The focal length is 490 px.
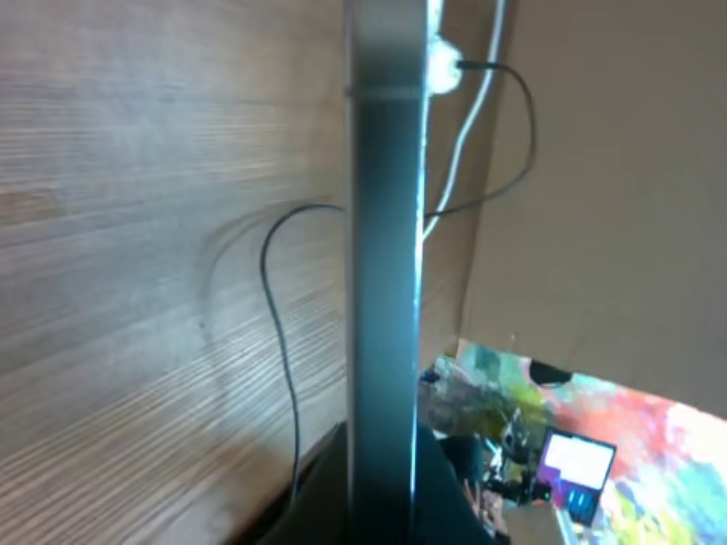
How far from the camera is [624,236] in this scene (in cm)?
80.8

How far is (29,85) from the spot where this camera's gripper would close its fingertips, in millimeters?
234

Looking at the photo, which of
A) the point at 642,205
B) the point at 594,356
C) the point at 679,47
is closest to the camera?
the point at 679,47

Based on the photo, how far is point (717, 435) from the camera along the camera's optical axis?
218.9cm

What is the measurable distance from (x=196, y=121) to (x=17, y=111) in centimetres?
10.1

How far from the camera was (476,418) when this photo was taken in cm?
254.5

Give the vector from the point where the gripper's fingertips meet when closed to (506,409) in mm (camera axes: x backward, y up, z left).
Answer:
(-2397, -673, -737)

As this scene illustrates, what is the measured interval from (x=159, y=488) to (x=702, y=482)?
2.73 metres

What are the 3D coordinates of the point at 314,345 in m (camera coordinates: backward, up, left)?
(-0.508, -0.075, 0.050)

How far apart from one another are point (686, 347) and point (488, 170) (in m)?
0.46

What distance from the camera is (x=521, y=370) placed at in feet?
8.24

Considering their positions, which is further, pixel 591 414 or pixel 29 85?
pixel 591 414

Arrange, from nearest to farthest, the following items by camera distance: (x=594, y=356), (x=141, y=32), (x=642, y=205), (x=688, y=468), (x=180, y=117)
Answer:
(x=141, y=32)
(x=180, y=117)
(x=642, y=205)
(x=594, y=356)
(x=688, y=468)

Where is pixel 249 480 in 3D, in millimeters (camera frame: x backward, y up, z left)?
(-471, -198, 108)

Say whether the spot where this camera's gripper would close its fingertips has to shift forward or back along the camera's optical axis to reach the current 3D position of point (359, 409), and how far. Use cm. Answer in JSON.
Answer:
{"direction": "back", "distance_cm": 3.3}

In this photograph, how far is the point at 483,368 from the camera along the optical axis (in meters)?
2.60

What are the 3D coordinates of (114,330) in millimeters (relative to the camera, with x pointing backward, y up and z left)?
(-299, -35, 148)

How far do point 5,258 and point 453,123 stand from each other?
56.1 centimetres

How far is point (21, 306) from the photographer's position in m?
0.25

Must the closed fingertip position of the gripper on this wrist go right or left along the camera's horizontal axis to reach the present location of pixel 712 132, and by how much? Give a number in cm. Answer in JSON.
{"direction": "right", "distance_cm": 52.0}

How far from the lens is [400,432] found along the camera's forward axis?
2.46 inches

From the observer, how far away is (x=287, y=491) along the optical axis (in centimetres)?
54.3

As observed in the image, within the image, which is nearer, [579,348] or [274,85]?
[274,85]

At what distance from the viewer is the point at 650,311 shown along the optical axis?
828 mm

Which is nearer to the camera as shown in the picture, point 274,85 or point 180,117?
point 180,117

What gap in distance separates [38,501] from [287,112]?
0.30m

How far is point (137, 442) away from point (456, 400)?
252.9 cm
